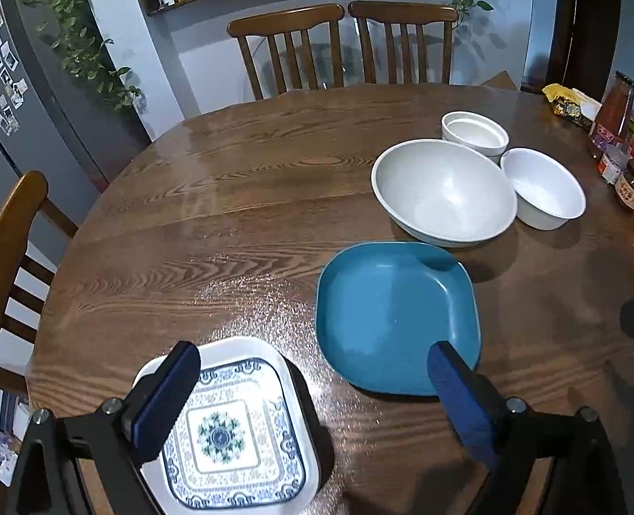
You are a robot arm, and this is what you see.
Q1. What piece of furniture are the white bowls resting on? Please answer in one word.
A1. Table

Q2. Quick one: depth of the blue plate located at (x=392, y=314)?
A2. About 23.6 cm.

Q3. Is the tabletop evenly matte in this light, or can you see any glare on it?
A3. Some glare is visible

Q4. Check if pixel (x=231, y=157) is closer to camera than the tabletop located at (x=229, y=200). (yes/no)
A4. No.

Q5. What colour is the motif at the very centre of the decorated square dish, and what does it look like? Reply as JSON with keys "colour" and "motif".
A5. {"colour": "blue-green", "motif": "floral"}

